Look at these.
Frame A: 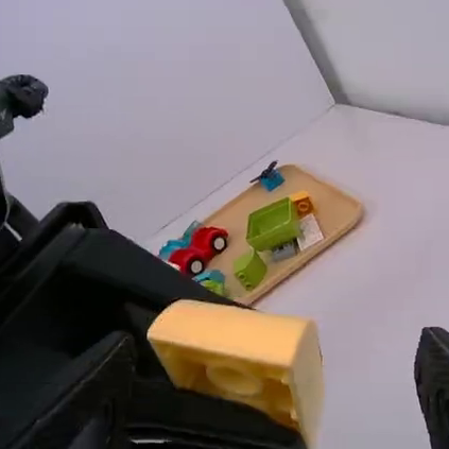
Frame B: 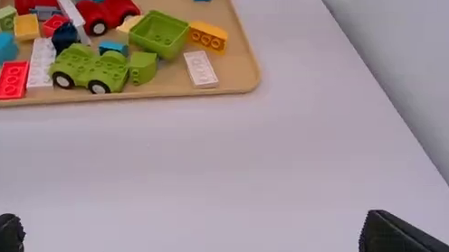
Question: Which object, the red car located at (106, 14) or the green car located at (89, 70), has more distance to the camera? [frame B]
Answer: I'd go with the red car.

